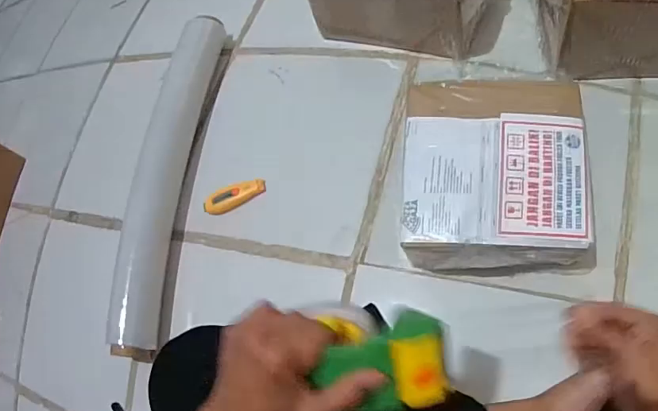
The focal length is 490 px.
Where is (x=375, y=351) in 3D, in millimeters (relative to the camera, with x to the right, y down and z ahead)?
(31, 101, 330)

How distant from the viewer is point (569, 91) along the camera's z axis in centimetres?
51.0

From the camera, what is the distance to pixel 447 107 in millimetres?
535

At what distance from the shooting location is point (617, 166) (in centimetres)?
54.3

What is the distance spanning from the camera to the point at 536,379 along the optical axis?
49.0 centimetres

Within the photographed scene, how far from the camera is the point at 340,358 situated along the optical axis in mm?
327

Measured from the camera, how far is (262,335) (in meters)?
0.313

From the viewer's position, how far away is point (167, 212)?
26.87 inches

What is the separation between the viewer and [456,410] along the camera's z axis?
19.87 inches

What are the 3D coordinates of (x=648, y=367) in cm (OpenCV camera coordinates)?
(23.4, 11.7, 29.2)

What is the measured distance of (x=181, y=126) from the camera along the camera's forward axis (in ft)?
2.344

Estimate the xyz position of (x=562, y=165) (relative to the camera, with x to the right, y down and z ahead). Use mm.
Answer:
(242, -48, 476)
